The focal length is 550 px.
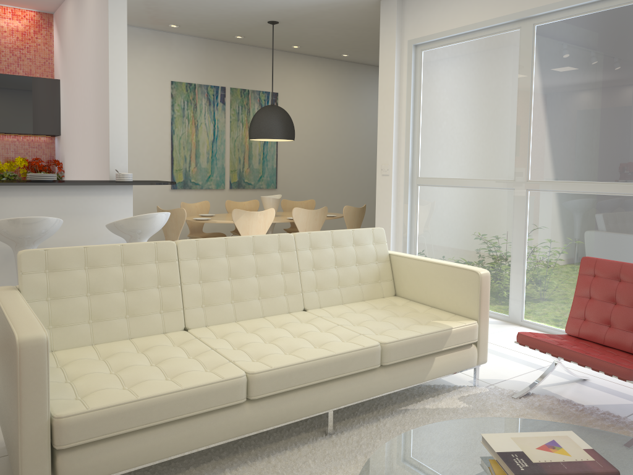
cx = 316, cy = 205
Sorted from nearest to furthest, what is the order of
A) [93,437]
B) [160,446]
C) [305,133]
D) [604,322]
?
1. [93,437]
2. [160,446]
3. [604,322]
4. [305,133]

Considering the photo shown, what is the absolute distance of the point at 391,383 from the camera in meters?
2.90

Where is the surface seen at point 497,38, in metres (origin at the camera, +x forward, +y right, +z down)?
(4.93, 1.64, -1.50)

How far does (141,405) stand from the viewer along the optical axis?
2.12 meters

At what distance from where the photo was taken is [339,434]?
2747mm

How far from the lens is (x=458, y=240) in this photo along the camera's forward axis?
17.6ft

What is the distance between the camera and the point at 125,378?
2.32 metres

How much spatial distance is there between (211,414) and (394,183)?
3965 millimetres

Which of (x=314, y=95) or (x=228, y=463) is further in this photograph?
(x=314, y=95)

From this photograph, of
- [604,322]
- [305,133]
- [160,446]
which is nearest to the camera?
[160,446]

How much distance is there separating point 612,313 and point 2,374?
3189mm

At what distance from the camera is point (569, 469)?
63.9 inches

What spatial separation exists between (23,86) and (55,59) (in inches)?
23.8

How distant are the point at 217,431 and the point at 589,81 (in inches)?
147

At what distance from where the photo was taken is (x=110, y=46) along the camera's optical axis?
4.74 meters

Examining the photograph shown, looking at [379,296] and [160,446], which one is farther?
[379,296]

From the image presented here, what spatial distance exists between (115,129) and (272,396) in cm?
318

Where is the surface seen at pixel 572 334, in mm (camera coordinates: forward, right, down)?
(3397, 1587, 801)

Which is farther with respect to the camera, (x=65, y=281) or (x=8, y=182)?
(x=8, y=182)

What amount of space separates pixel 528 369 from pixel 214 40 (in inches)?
244

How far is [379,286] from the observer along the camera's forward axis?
151 inches

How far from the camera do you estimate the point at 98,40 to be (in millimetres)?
4991

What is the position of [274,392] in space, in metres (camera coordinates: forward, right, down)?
(2.47, -0.19, 0.84)
